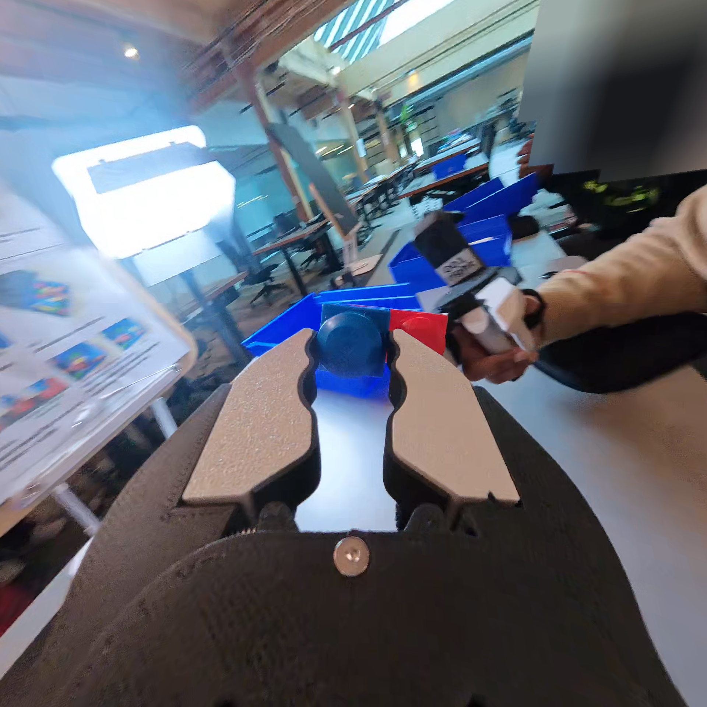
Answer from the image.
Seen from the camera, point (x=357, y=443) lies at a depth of 40 cm.
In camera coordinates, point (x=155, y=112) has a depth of 479 cm.
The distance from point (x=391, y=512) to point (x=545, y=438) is 18 cm.
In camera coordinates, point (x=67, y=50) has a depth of 343 cm.
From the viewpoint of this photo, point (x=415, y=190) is 268 cm away.
